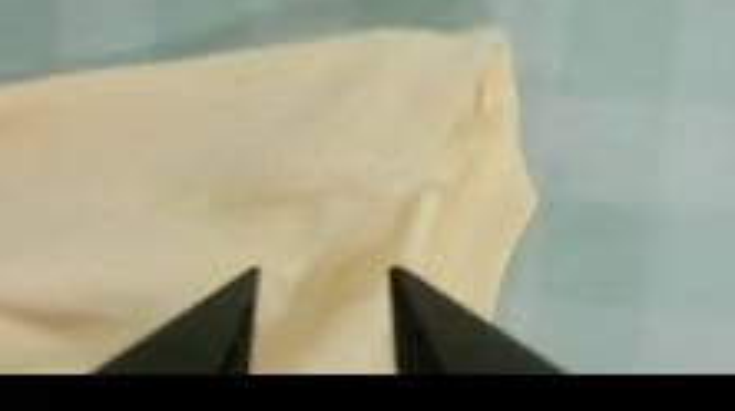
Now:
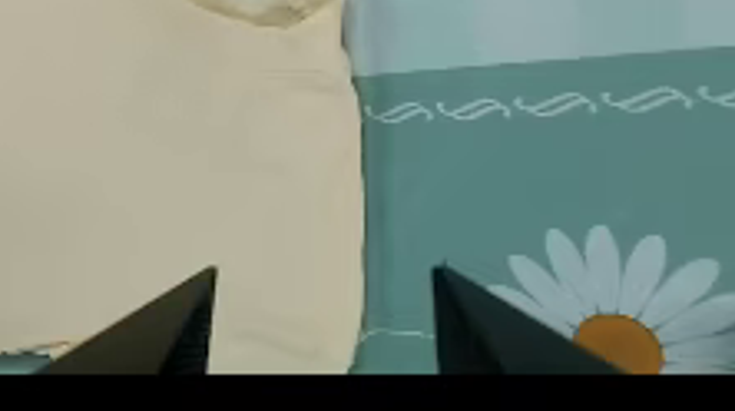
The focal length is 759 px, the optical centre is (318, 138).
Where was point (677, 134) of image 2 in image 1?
out of view
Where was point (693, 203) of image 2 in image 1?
out of view
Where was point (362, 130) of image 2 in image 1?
out of view
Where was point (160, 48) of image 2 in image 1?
out of view
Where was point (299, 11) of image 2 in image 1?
out of view
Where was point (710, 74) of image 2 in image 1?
out of view
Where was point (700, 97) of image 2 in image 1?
out of view
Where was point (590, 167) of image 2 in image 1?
out of view
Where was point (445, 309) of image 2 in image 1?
on the gripper
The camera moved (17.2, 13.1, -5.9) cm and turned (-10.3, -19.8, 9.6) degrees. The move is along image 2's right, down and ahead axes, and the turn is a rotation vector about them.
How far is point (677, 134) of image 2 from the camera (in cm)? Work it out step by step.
Same point in image 1: out of view, so can't triangulate
Depth ~ 30.4 cm
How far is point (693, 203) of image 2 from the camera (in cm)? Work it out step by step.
Same point in image 1: out of view, so can't triangulate
Depth ~ 30.9 cm
